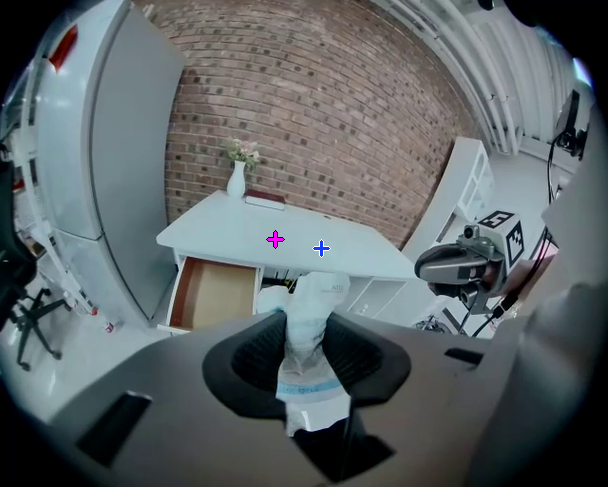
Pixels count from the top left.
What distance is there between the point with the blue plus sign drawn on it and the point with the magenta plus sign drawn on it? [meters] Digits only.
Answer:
0.201
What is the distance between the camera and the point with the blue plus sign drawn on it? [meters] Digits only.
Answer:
0.611
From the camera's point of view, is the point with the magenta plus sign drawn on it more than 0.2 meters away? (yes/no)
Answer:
yes
